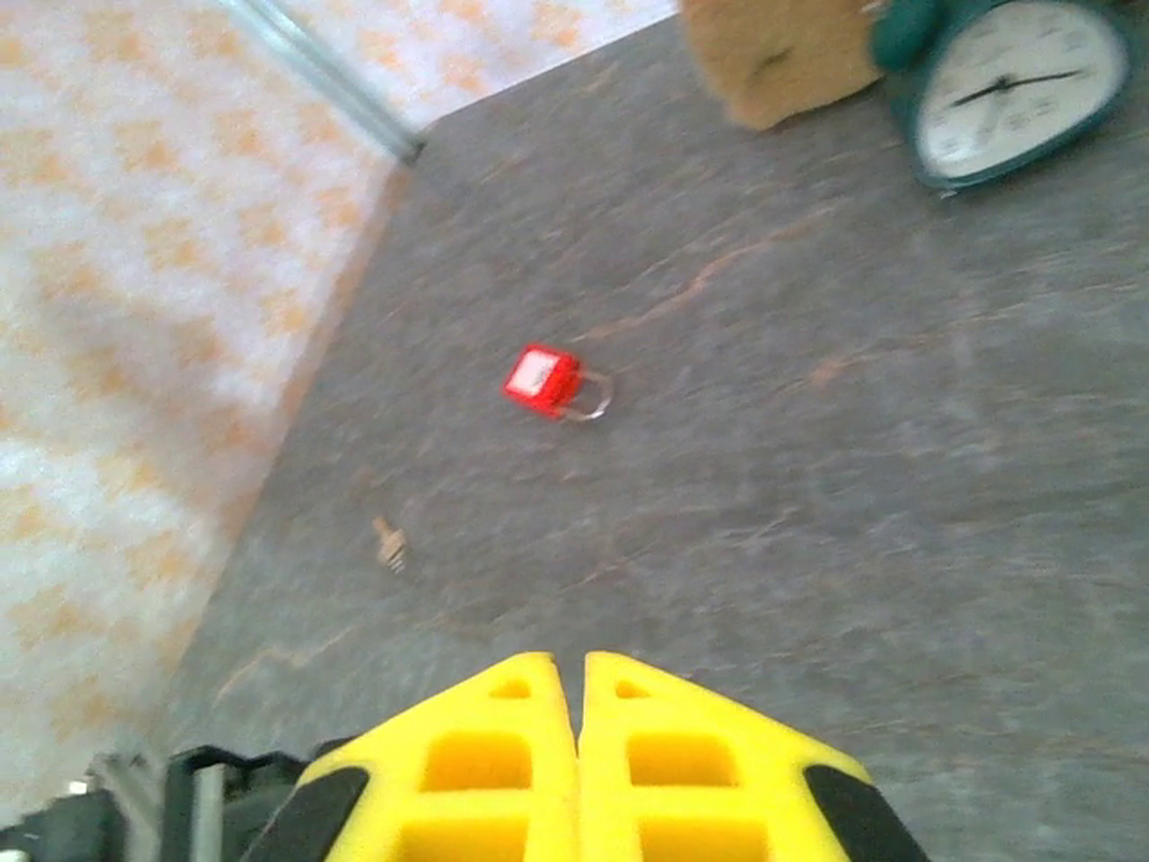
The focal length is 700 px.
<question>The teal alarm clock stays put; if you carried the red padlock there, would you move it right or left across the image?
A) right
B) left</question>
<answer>A</answer>
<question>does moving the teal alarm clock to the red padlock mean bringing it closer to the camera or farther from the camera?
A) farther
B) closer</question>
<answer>A</answer>
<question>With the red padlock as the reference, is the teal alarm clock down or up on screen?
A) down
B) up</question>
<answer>B</answer>
